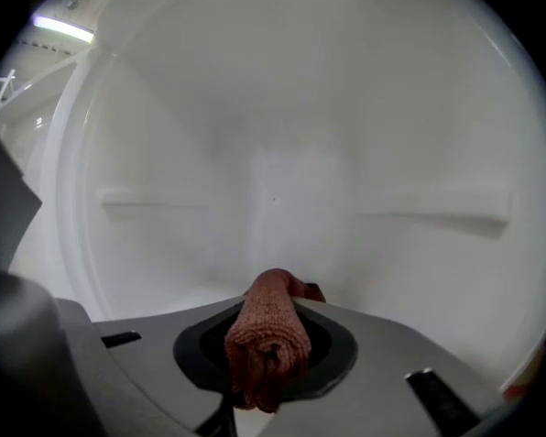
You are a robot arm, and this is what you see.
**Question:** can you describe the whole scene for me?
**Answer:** the view looks into a glossy white, empty-looking enclosure with a ledge on each side. in front, a grey gripper with black parts holds a bunched-up reddish cloth. a bright strip light is visible up in the top left corner.

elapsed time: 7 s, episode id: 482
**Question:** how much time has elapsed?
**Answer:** 7 seconds

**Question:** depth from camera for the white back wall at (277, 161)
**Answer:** 17.3 centimetres

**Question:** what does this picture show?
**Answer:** a grey gripper holding a reddish-brown knitted cloth inside a smooth white tub-like space.

